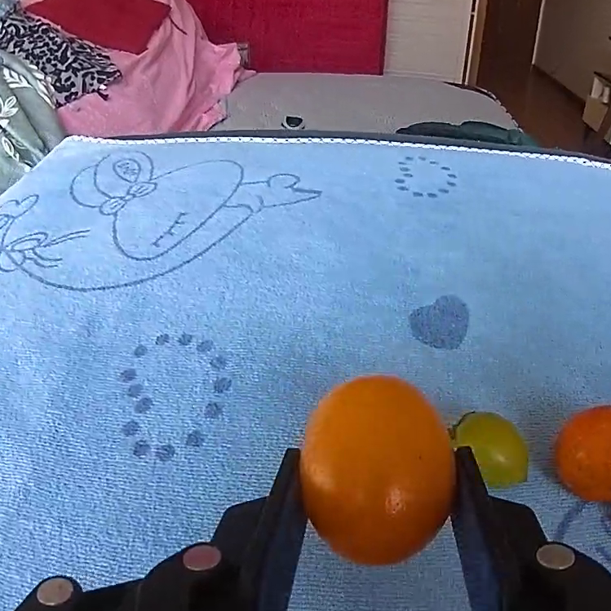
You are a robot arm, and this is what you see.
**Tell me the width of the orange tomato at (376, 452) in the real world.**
about 3.4 centimeters

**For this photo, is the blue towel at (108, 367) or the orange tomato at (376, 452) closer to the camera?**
the orange tomato

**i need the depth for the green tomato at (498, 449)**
about 17.3 centimeters

